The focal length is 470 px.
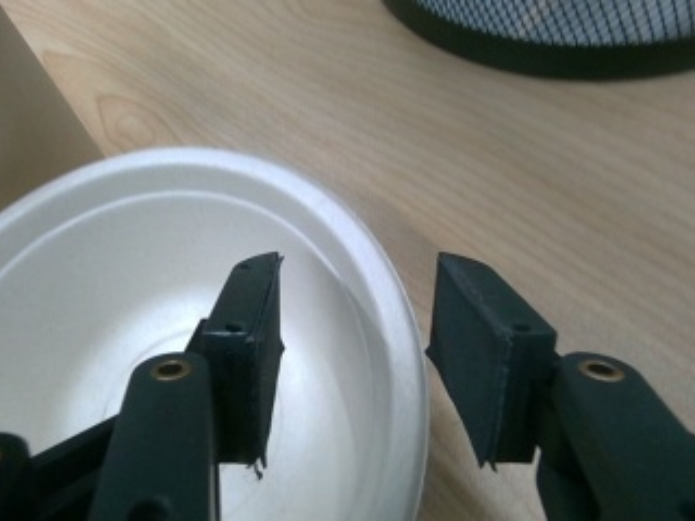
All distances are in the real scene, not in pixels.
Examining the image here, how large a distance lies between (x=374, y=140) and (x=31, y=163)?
117 mm

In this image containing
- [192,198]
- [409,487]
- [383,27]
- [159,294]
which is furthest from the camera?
[383,27]

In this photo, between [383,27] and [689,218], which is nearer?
[689,218]

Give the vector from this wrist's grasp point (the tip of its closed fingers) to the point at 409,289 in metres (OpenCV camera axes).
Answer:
(0.018, 0.003, 0.041)

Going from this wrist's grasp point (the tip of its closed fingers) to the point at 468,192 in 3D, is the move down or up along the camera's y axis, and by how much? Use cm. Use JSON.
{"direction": "up", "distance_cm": 3.0}

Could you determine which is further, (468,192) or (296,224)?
(468,192)

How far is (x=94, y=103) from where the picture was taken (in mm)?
216

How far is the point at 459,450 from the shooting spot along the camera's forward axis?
0.13 m

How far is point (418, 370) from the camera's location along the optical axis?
3.68 inches

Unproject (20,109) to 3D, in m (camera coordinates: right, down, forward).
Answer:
(-0.094, -0.044, 0.130)

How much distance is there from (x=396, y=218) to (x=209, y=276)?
0.07 meters

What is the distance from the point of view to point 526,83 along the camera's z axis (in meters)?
0.18

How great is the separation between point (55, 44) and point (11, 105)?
14.9cm

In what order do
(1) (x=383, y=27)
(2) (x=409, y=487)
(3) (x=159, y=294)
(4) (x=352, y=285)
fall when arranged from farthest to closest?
(1) (x=383, y=27) > (3) (x=159, y=294) > (4) (x=352, y=285) > (2) (x=409, y=487)

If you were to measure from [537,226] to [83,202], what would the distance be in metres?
0.14

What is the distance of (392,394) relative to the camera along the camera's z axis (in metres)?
0.09

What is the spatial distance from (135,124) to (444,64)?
13.6cm

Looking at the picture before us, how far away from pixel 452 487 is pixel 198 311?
0.09 metres

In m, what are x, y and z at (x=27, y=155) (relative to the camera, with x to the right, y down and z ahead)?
(-0.097, -0.032, 0.136)

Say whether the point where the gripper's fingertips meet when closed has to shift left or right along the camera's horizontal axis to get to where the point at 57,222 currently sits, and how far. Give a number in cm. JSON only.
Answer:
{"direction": "left", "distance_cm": 8.5}

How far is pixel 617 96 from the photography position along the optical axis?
0.18 meters

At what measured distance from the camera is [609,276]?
0.15m

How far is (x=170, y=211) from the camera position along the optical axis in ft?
0.44

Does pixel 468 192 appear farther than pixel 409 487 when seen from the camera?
Yes

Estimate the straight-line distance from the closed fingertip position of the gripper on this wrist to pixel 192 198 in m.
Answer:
0.05

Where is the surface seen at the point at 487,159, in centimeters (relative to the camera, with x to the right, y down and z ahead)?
(5.0, -3.6, 17.2)

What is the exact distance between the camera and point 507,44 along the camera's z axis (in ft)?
0.58
